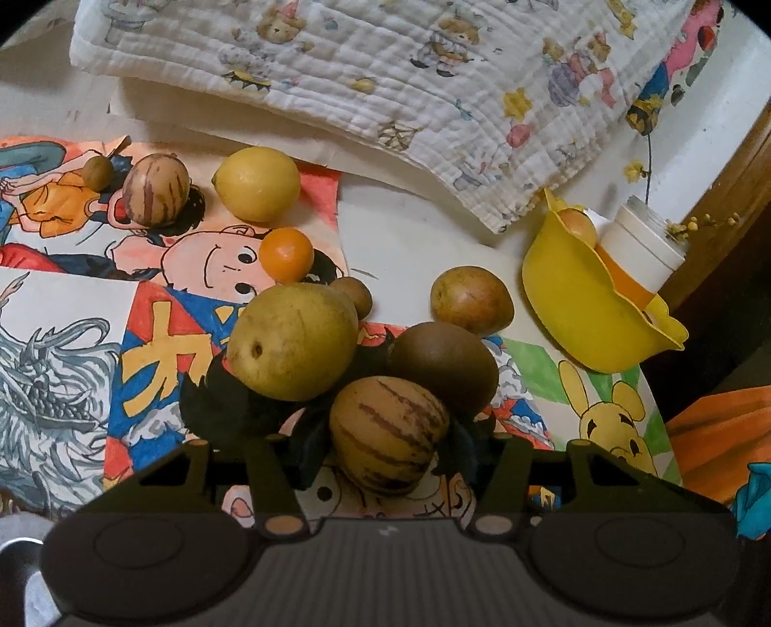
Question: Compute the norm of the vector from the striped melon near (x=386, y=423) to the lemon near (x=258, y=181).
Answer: ~18.3 cm

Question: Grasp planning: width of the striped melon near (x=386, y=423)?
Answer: ~4.3 cm

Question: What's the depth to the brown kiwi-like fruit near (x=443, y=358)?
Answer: ~16.9 cm

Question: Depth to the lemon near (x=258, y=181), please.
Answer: ~21.3 cm

